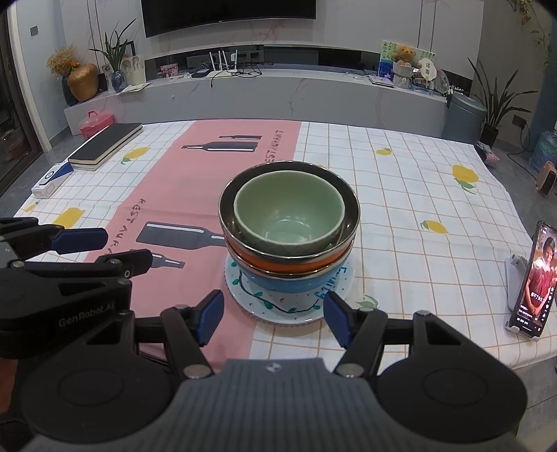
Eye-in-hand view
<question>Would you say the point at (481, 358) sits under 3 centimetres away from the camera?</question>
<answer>No</answer>
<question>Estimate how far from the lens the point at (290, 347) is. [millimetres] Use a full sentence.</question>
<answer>The point at (290, 347) is at a depth of 258 millimetres.</answer>
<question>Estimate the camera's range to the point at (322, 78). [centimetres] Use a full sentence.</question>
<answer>Measured from the camera, the point at (322, 78) is 138.8 centimetres away.</answer>
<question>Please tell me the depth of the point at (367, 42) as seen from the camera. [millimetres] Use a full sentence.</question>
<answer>The estimated depth of the point at (367, 42) from the camera is 1310 millimetres.</answer>
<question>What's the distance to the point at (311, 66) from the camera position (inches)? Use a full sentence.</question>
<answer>The distance from the camera to the point at (311, 66) is 61.1 inches.</answer>
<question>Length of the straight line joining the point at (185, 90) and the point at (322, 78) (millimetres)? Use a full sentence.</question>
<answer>The 3D distance between the point at (185, 90) and the point at (322, 78) comes to 920 millimetres.</answer>
